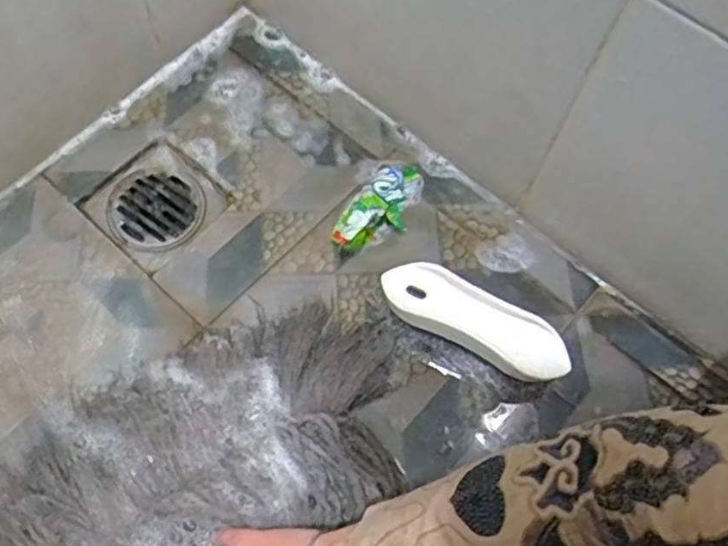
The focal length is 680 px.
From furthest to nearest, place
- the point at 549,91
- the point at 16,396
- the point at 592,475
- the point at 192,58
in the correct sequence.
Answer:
the point at 192,58
the point at 16,396
the point at 549,91
the point at 592,475

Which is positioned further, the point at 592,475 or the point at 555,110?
the point at 555,110

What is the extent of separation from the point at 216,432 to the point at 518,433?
0.892 feet

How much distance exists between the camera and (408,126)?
2.415ft

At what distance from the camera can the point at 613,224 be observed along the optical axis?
0.60 metres

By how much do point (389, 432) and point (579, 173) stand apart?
10.92 inches

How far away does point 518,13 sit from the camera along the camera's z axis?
517 mm

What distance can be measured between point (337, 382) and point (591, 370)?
0.23 meters

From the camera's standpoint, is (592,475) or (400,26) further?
(400,26)

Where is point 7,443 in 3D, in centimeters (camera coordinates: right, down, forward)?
(-30.9, 14.8, 58.0)

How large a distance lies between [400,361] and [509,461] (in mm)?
251

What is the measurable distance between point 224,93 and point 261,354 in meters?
0.31

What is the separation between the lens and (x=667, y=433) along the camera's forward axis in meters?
0.33

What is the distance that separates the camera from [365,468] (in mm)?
583

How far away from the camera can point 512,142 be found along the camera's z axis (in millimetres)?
630

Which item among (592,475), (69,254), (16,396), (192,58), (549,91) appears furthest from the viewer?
(192,58)

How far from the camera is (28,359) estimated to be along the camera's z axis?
2.032 feet

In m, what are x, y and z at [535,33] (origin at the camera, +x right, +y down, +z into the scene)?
(0.128, -0.178, 0.516)

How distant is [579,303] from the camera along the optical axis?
0.67 m

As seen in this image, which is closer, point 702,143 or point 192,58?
point 702,143

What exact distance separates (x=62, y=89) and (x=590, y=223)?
0.52 meters

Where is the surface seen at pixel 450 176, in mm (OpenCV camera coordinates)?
(90, -101, 722)

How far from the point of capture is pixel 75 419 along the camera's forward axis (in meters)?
0.59
